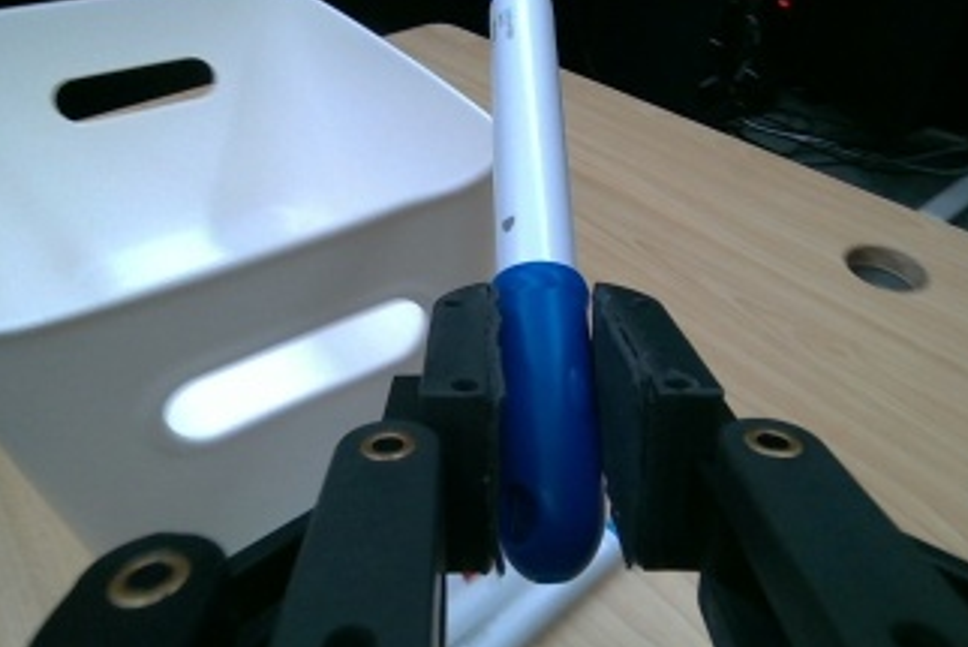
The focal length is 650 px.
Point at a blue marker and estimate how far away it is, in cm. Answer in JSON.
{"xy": [548, 446], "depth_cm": 9.0}
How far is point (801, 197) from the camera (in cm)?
47.7
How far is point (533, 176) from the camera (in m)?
0.125
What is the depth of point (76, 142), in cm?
35.0
